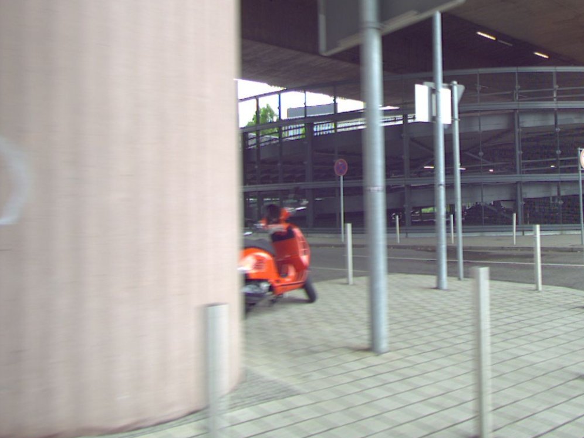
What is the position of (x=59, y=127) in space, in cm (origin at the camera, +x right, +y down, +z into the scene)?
(-129, -49, 334)

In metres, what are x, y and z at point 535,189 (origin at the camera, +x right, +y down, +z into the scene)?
(9.07, -1.03, 21.00)

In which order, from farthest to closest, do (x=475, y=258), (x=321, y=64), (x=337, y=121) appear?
(x=321, y=64), (x=337, y=121), (x=475, y=258)

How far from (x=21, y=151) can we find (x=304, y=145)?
69.2 ft

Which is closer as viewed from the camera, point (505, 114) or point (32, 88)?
point (32, 88)

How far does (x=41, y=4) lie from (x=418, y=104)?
575cm

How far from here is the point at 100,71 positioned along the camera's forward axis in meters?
3.37

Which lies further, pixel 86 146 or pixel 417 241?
pixel 417 241

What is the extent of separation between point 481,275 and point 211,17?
323 inches

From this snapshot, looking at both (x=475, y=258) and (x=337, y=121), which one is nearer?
(x=475, y=258)

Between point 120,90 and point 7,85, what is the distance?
59cm

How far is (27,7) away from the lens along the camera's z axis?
3313 millimetres

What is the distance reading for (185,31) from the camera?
3.62m

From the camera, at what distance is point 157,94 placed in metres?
3.51

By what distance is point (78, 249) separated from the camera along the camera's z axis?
11.1ft

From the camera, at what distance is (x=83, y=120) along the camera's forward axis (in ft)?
11.0

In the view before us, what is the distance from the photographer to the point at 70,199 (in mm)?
3347

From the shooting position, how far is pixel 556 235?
745 inches

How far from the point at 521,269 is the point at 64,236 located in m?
9.75

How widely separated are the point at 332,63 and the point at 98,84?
96.9ft

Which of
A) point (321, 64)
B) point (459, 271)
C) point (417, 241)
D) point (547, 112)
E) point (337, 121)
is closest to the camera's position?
point (459, 271)

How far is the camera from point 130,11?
343 centimetres

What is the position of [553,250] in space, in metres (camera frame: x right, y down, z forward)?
(6.97, 0.83, 15.06)
